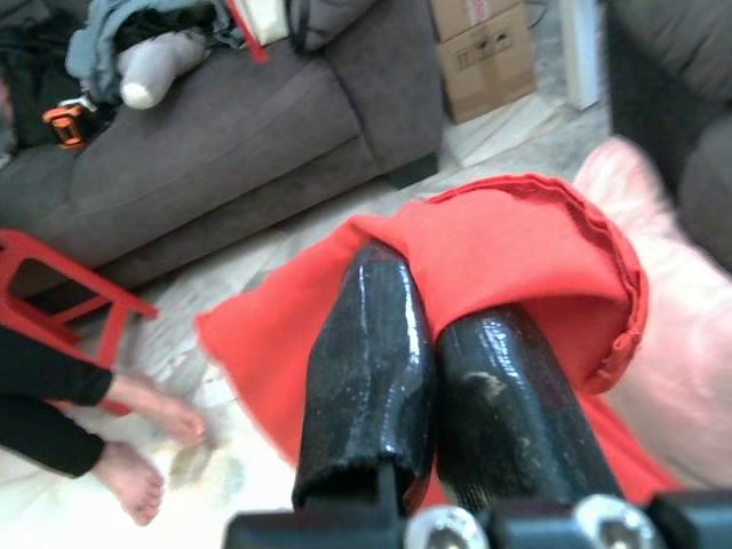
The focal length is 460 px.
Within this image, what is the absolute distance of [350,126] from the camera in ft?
3.18

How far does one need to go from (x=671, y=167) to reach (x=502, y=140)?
0.62 m

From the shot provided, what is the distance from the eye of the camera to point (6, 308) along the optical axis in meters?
0.89

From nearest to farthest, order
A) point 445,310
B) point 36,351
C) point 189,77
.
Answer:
point 445,310
point 36,351
point 189,77

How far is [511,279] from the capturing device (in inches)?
2.54

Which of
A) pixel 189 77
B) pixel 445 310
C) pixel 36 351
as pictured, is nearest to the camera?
pixel 445 310

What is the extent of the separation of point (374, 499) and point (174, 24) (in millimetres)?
1141

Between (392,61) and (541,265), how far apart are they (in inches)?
36.63

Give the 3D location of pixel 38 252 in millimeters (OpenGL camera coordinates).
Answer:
(-699, 33, -975)

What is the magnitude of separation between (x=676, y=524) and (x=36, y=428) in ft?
3.37

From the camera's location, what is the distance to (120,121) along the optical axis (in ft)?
3.35

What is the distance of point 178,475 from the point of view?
893 millimetres

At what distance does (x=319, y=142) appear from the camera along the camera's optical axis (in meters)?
0.97

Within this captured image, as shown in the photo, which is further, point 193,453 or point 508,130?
point 508,130

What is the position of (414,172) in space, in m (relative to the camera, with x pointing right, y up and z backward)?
(0.112, 0.227, -1.096)

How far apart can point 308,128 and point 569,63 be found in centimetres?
58.1

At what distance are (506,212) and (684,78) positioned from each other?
1.562 feet

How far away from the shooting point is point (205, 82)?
952 mm

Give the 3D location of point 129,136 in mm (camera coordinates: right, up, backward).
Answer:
(-504, 278, -975)

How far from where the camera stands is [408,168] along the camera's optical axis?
108.8 centimetres

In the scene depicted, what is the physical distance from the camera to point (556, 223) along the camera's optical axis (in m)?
0.08

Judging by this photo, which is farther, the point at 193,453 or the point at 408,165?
the point at 408,165

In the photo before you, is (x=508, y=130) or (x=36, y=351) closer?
(x=36, y=351)
